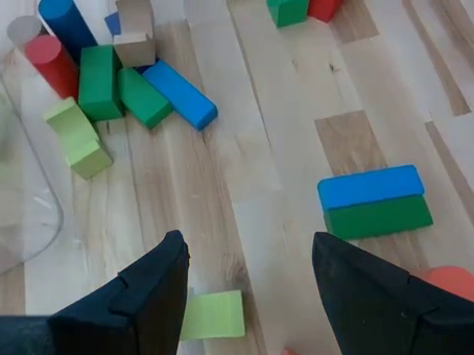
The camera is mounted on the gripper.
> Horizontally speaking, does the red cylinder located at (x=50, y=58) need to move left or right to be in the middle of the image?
right
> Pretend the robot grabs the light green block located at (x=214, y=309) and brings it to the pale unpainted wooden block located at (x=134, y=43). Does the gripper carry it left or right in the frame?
left
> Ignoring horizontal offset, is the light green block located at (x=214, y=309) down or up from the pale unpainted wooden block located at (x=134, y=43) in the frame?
down
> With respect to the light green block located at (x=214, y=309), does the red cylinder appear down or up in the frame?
up
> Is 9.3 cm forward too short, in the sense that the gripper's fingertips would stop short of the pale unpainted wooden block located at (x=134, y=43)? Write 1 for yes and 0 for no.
1
